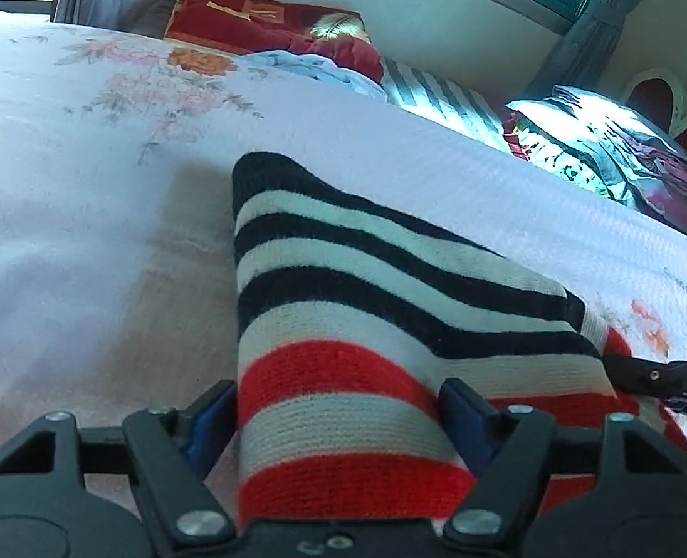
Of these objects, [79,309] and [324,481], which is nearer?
[324,481]

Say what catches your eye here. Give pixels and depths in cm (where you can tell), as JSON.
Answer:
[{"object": "red pillow", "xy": [263, 20]}, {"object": "small knit garment", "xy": [383, 304]}, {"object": "flowered bed sheet", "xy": [7, 205], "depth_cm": 17.3}, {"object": "light blue cloth", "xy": [313, 64]}]

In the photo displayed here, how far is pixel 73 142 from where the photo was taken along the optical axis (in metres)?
0.221

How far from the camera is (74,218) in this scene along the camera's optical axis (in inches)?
7.36

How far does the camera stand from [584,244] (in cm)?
37.4

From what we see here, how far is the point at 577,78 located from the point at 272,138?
185.1 centimetres

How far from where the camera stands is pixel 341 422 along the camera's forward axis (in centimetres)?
10.7

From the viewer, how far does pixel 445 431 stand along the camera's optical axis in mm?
121

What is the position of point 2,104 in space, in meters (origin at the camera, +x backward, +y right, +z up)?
(-0.216, -0.211, 0.108)

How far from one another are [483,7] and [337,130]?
1.594 metres

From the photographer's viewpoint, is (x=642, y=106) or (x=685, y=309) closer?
(x=685, y=309)

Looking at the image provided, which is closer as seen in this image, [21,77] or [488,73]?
[21,77]

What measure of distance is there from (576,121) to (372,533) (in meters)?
1.422

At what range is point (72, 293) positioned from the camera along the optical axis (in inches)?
6.37

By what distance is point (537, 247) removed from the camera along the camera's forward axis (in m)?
0.333

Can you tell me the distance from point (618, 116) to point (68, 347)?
1.392 m

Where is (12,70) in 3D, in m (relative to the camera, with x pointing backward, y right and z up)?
(-0.243, -0.234, 0.148)

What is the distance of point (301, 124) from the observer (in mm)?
327
